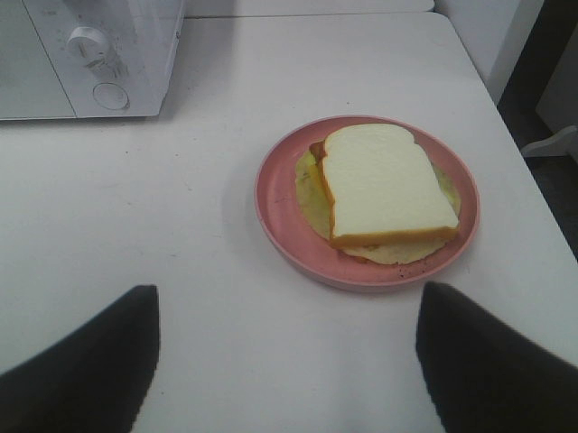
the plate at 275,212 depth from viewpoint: 441 millimetres.
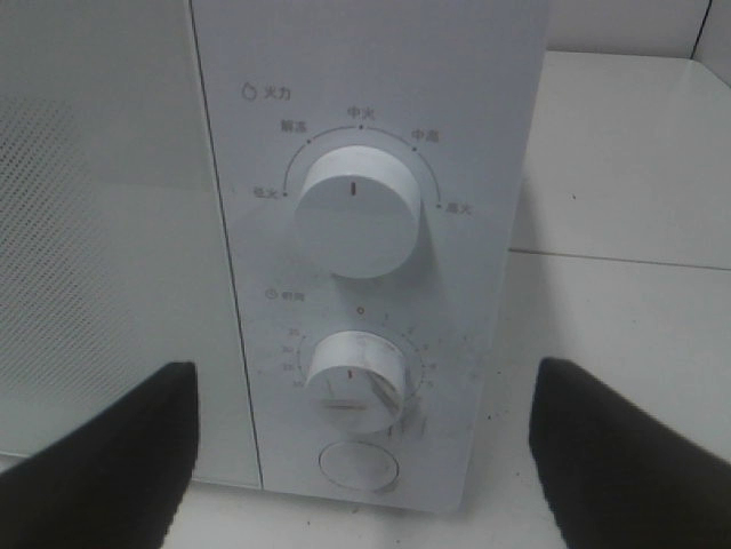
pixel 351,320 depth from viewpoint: 206 millimetres.
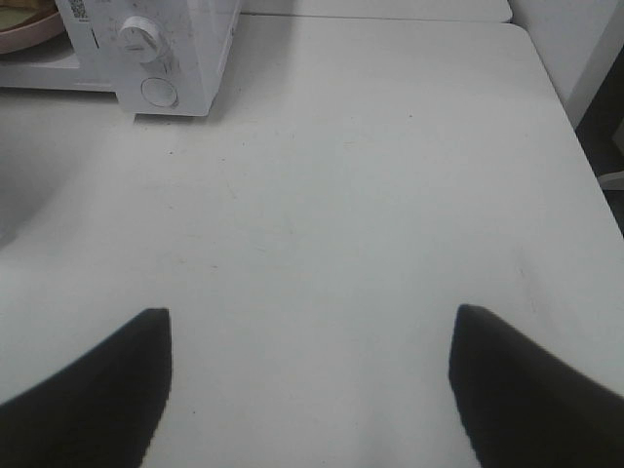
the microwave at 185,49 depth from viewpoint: 458 millimetres.
